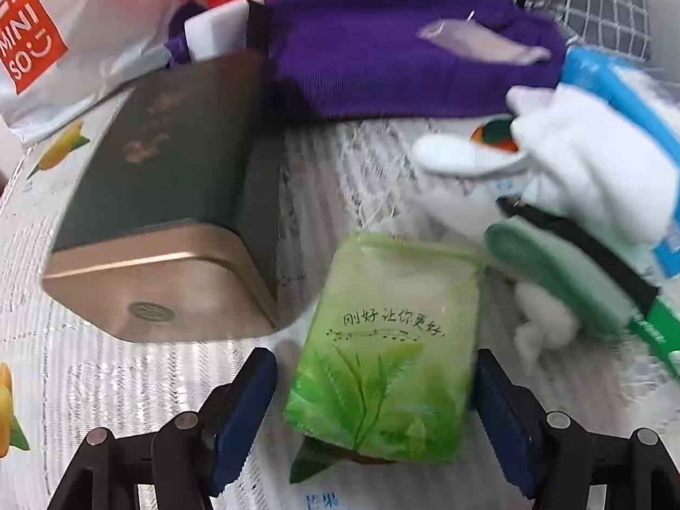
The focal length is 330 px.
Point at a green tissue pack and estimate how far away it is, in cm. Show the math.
Pixel: (389, 352)
Edges: (307, 331), (473, 363)
Size in pixels = sqrt((473 - 307)^2 + (363 - 331)^2) = 169 px
Real size ≈ 5.3 cm
Depth = focal length * real size / size in pixels = 330 * 5.3 / 169 = 10.3 cm
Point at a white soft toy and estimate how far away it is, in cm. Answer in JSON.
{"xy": [584, 161], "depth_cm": 11.3}
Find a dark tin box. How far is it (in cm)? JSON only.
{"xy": [159, 194], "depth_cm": 8.1}
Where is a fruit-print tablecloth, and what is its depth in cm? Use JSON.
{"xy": [105, 379], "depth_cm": 11.2}
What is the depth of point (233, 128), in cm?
9.8
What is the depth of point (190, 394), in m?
0.113
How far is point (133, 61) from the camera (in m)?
0.212
